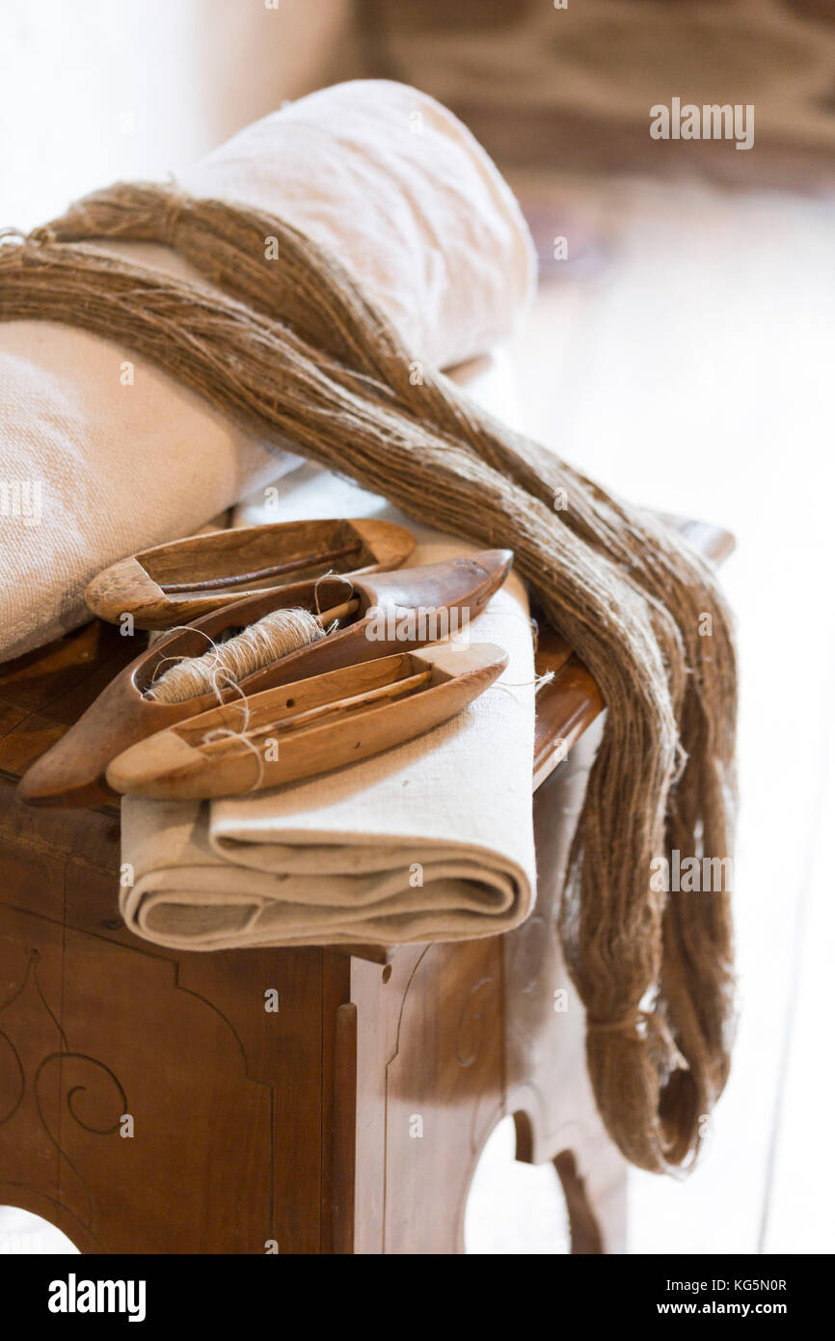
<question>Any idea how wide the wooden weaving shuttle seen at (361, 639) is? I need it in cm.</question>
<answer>That'd be about 5.0 centimeters.</answer>
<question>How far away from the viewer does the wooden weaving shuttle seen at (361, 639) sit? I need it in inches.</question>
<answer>I'd say 46.3 inches.</answer>
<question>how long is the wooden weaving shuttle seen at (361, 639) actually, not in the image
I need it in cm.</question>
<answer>I make the wooden weaving shuttle seen at (361, 639) about 31.0 centimeters.</answer>
